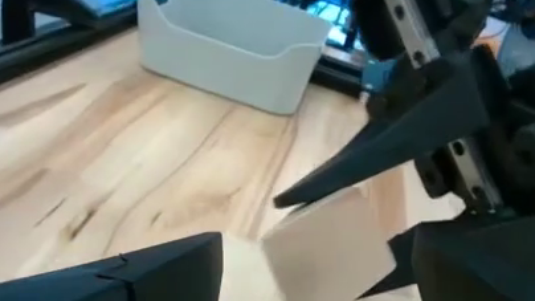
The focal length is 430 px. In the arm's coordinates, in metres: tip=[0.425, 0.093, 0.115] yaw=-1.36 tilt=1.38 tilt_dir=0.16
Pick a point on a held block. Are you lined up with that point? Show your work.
Held block: pixel (327, 257)
Spot straight below the gripper: (302, 285)
Offset right in the picture ≈ 0.007 m
Offset up in the picture ≈ 0.007 m
Picture right, in the arm's axes = (cos(yaw), sin(yaw)) = (cos(-1.36), sin(-1.36)) = (0.209, -0.978)
Picture up, in the arm's axes = (-sin(yaw), cos(yaw)) = (0.978, 0.209)
Move = offset right × picture right + offset up × picture up = 0.007 × (0.209, -0.978) + 0.007 × (0.978, 0.209) = (0.008, -0.005) m
Target = tip + move = (0.425, 0.093) + (0.008, -0.005) = (0.433, 0.088) m
Length of the move = √(0.008² + (-0.005)²) = 0.009 m
Lined up (within 0.02 m)? 0.009 < 0.02, so yes
